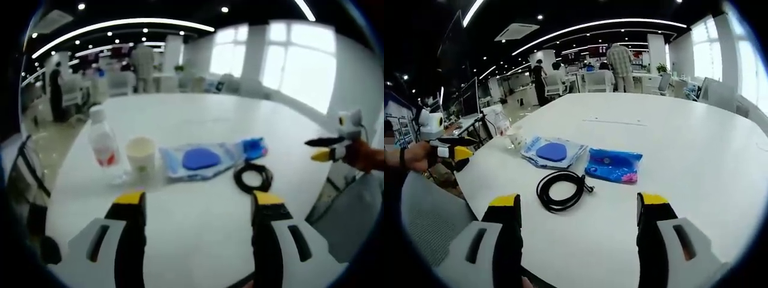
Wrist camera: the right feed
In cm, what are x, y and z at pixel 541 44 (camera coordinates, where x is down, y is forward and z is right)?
(-424.2, 418.6, -158.9)

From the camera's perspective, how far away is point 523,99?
461.2cm

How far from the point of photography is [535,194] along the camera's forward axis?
26.6cm

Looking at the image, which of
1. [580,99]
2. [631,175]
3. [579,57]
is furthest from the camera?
[579,57]

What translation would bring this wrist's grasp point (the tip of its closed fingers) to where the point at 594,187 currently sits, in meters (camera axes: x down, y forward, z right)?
(0.039, 0.126, 0.023)

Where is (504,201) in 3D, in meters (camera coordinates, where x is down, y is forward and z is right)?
(0.049, 0.083, -0.060)

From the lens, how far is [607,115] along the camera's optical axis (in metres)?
0.59

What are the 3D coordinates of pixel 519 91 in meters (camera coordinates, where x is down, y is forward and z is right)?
(-2.167, 4.748, -2.516)

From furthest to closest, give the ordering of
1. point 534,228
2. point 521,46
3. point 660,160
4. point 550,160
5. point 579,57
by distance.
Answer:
1. point 521,46
2. point 579,57
3. point 550,160
4. point 660,160
5. point 534,228

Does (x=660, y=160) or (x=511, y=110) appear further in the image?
(x=511, y=110)

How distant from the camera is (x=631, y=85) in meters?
2.28

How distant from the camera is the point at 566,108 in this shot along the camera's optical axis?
784mm

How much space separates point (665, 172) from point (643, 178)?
63 mm

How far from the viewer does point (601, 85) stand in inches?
92.84

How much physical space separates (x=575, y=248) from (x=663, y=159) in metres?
0.30

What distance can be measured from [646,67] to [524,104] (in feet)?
17.40

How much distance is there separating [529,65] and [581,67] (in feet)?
10.83

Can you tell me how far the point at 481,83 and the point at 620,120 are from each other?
6.27m

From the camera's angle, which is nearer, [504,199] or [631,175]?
[504,199]

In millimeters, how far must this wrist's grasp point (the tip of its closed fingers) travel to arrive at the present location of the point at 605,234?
116

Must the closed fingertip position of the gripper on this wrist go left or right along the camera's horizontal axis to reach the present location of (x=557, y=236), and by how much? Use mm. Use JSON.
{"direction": "left", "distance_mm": 48}

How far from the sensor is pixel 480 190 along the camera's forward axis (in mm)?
285

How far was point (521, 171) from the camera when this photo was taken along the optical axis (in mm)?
343

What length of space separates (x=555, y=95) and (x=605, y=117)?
2674 millimetres

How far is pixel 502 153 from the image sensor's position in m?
0.45

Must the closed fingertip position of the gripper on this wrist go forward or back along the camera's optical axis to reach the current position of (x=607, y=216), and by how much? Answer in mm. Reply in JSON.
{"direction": "forward", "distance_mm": 73}

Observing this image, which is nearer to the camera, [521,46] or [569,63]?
[569,63]
